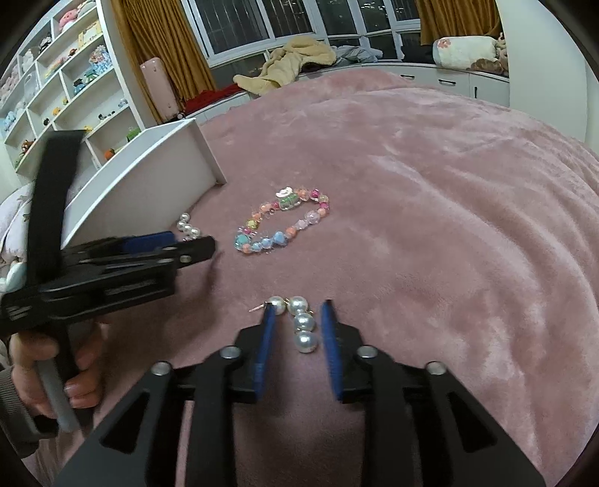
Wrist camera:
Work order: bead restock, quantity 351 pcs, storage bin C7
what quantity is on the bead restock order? 351 pcs
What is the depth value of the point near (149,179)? 19.9 cm
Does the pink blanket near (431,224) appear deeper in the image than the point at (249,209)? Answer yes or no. no
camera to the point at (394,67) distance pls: 123.6 cm
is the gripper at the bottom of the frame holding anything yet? Nothing gripped, its jaws are open.
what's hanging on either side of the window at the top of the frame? Those are brownish-gold curtains.
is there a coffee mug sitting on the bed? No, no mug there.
